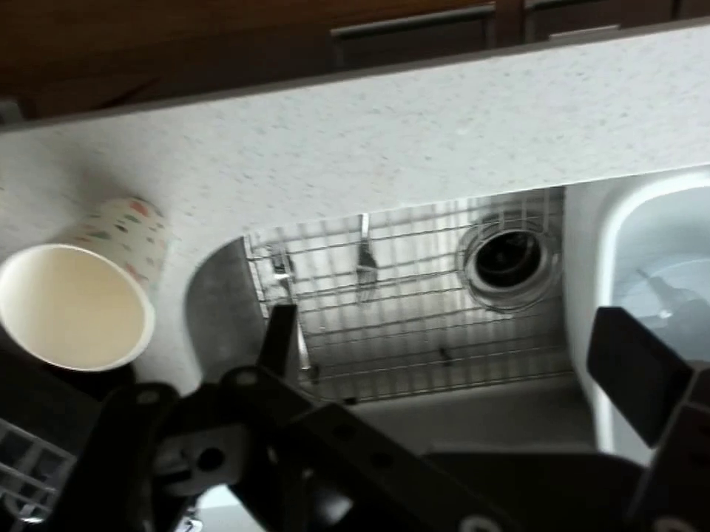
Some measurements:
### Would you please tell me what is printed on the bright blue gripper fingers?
The gripper fingers are actually black, and no print can be seen on them.

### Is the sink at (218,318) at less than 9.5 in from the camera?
No

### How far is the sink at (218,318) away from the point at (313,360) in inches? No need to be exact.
Roughly 9 in

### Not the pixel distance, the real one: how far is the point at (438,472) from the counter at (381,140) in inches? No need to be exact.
Roughly 13 in

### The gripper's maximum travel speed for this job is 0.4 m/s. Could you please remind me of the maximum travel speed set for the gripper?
0.4 m/s

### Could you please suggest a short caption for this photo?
Robot gripper above a kitchen sink

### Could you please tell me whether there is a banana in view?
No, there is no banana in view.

